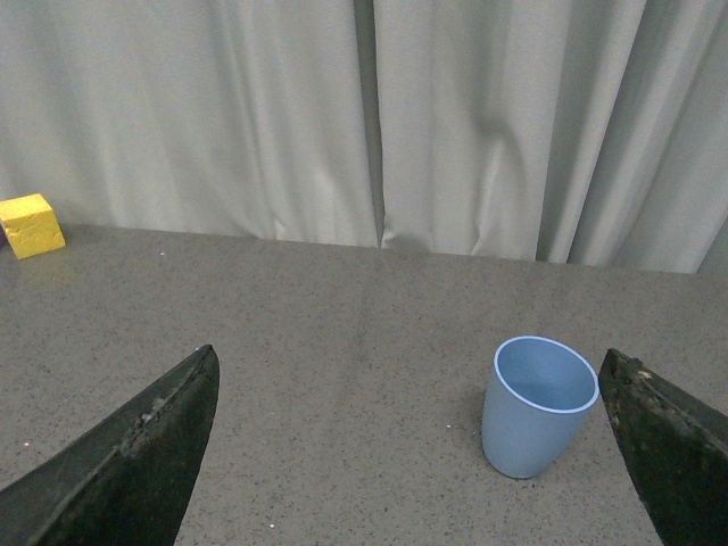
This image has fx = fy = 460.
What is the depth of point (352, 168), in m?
0.614
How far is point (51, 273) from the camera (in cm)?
58.8
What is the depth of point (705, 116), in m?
0.586
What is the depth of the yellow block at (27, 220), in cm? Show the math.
Actual span ≈ 8.3 cm
Opposite edges: (19, 197), (40, 253)
Span in pixels = √((40 - 19)² + (253 - 197)²) = 60 px
Depth = focal length · actual span / span in pixels = 460 · 8.3 / 60 = 63.6 cm
